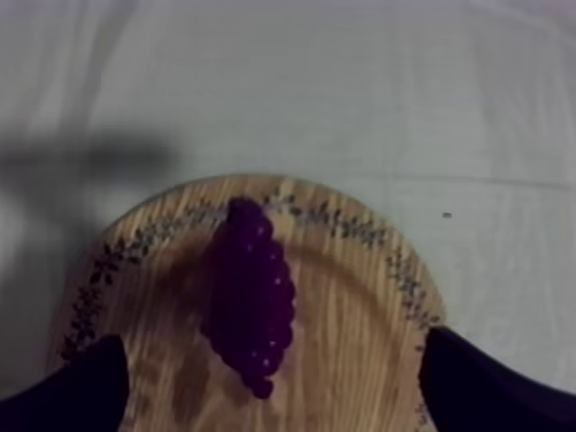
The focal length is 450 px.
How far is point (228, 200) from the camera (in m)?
0.351
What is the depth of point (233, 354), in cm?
34.3
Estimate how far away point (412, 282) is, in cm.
36.9
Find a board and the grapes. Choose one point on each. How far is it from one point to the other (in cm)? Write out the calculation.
Board: pixel (353, 311), depth ≈ 36.2 cm
Grapes: pixel (251, 293), depth ≈ 34.3 cm
Difference across the image ≈ 8.7 cm
Depth difference = 36.2 - 34.3 = 1.9 cm
Straight-line distance = √(difference across the image² + depth difference²) = √(8.7² + 1.9²) = 8.9 cm
